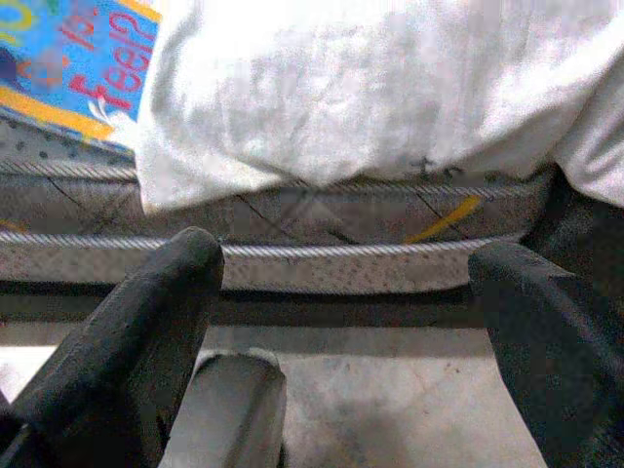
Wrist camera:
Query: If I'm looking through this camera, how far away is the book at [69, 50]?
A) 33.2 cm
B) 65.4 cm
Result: A)
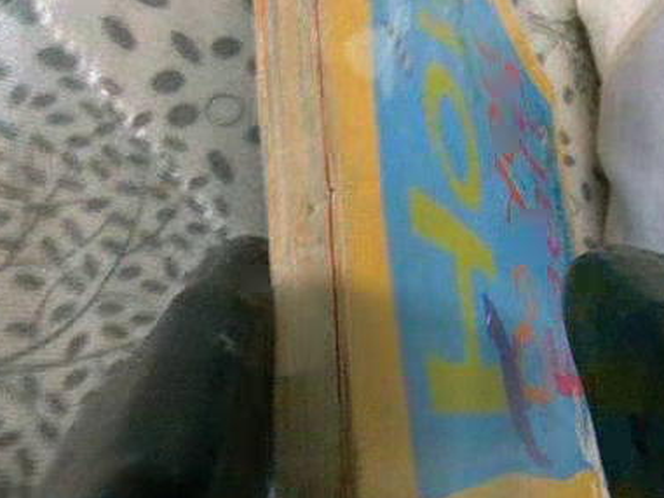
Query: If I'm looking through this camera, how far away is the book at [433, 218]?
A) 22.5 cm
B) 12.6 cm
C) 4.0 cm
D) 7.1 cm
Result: B)
